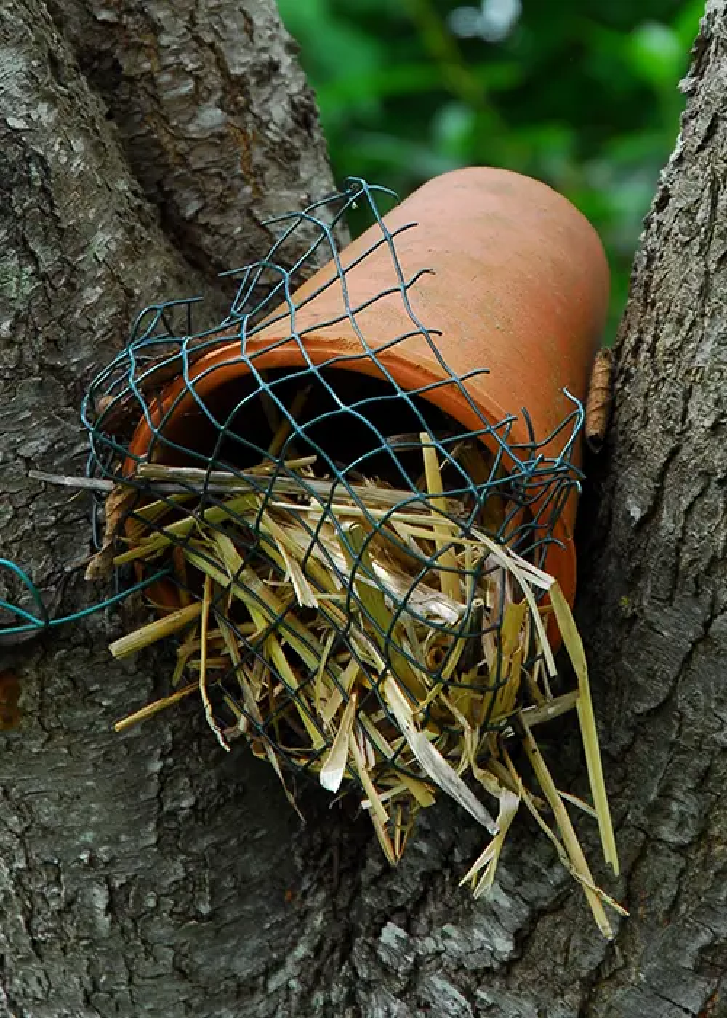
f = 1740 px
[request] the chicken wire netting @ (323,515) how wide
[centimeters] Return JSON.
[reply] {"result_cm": 15.2}
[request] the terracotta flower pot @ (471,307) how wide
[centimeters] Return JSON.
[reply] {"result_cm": 12.9}
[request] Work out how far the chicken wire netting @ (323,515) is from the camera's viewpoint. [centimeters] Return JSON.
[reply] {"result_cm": 47.3}
